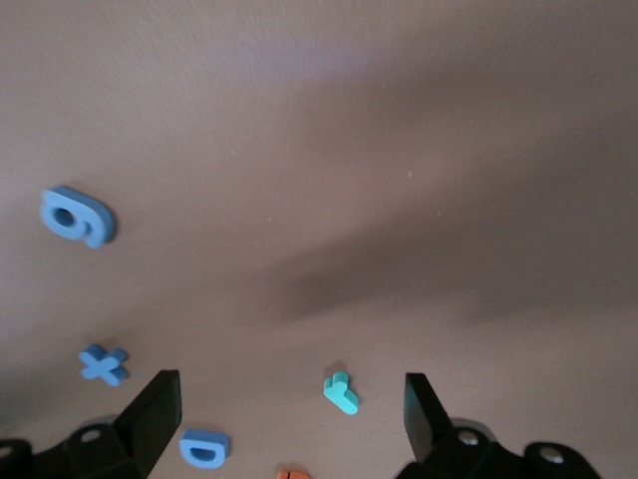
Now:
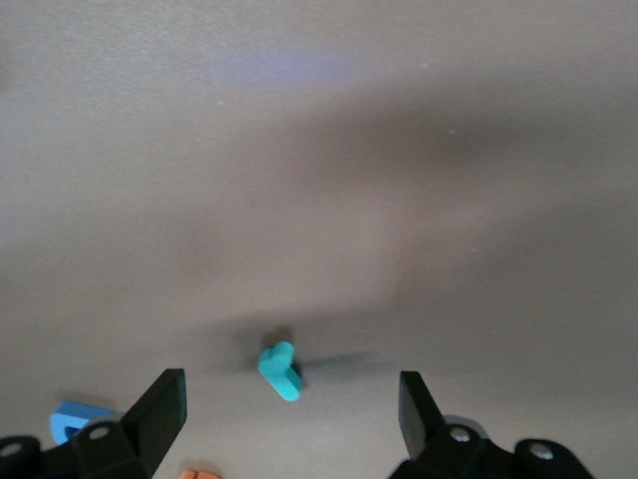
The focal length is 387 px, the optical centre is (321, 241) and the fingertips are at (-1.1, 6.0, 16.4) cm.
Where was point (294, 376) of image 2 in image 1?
[352, 396]
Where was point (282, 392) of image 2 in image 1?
[345, 409]
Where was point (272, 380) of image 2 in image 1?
[336, 401]
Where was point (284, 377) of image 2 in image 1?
[344, 398]
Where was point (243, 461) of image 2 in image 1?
[323, 461]
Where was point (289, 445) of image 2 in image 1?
[356, 446]
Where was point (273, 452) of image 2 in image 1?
[345, 452]
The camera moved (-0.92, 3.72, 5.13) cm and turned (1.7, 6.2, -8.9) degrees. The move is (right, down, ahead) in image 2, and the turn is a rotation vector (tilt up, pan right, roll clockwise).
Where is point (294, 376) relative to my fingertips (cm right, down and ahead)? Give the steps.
Match in image 1: (352, 396)
Lens distortion: small
With the camera's turn undone = (352, 396) rotated by (-1.7, -6.2, 8.9) degrees = (285, 409)
Disparity in y = 409 - 376 = 33 px
Pixels from centre = 409 - 241 = 168 px
Depth = (focal length * move down - pixels from centre * move ahead) / disparity = (387 * 3.72 - 168 * 5.13) / 33 = (1439.64 - 861.84) / 33 = 577.8 / 33 = 17.5 cm
Right of the camera = (x - centre x) * depth / focal length = (294 - 321) * 17.5 / 387 = -1.2 cm
Down from the camera = (y - centre y) * depth / focal length = (376 - 241) * 17.5 / 387 = 6.1 cm
From the fingertips = (right, down, depth) - fingertips = (-1.2, 6.1, 17.5) - (-1.1, 6.0, 16.4) = (-0.1, 0.1, 1.1) cm
Between the fingers? maybe
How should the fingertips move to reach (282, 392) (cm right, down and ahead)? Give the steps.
Match in image 1: (345, 409)
Lens distortion: small
With the camera's turn undone = (345, 409) rotated by (-1.7, -6.2, 8.9) degrees = (276, 422)
Disparity in y = 422 - 392 = 30 px
Pixels from centre = 422 - 241 = 181 px
Depth = (focal length * move down - pixels from centre * move ahead) / disparity = (387 * 3.72 - 181 * 5.13) / 30 = (1439.64 - 928.53) / 30 = 511.11 / 30 = 17.0 cm
Right of the camera = (x - centre x) * depth / focal length = (282 - 321) * 17.0 / 387 = -1.7 cm
Down from the camera = (y - centre y) * depth / focal length = (392 - 241) * 17.0 / 387 = 6.6 cm
From the fingertips = (right, down, depth) - fingertips = (-1.7, 6.6, 17.0) - (-1.1, 6.0, 16.4) = (-0.6, 0.6, 0.6) cm
Between the fingers? maybe
